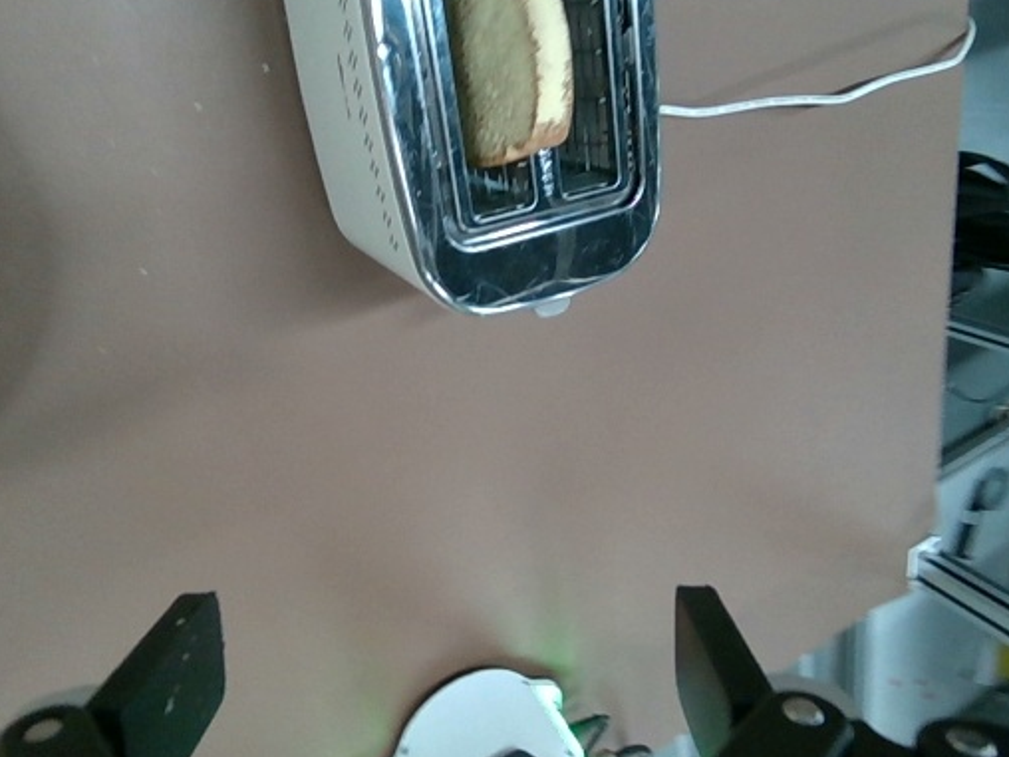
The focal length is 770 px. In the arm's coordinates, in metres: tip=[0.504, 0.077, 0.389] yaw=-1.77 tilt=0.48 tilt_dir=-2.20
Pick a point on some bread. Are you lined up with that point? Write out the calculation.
Bread: at (509, 40)
Spot straight below the gripper: (223, 251)
Offset right in the image: about 0.110 m
Offset up in the image: about 0.122 m
Image right, in the arm's axes = (cos(yaw), sin(yaw)) = (cos(-1.77), sin(-1.77)) = (-0.198, -0.980)
Image up, in the arm's axes = (-sin(yaw), cos(yaw)) = (0.980, -0.198)
Move = offset right * image right + offset up * image up = 0.110 * (-0.198, -0.980) + 0.122 * (0.980, -0.198) = (0.098, -0.132) m
New position = tip + move = (0.504, 0.077) + (0.098, -0.132) = (0.602, -0.055) m
Length of the move = sqrt(0.098^2 + (-0.132)^2) = 0.164 m
Lined up (within 0.02 m)? 0.164 >= 0.02, so no
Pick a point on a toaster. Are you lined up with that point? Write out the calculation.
Toaster: at (360, 82)
Spot straight below the gripper: (223, 251)
Offset right in the image: about 0.057 m
Offset up in the image: about 0.104 m
Image right, in the arm's axes = (cos(yaw), sin(yaw)) = (cos(-1.77), sin(-1.77)) = (-0.198, -0.980)
Image up, in the arm's axes = (-sin(yaw), cos(yaw)) = (0.980, -0.198)
Move = offset right * image right + offset up * image up = 0.057 * (-0.198, -0.980) + 0.104 * (0.980, -0.198) = (0.091, -0.076) m
New position = tip + move = (0.504, 0.077) + (0.091, -0.076) = (0.595, 0.001) m
Length of the move = sqrt(0.091^2 + (-0.076)^2) = 0.119 m
Lined up (within 0.02 m)? 0.119 >= 0.02, so no
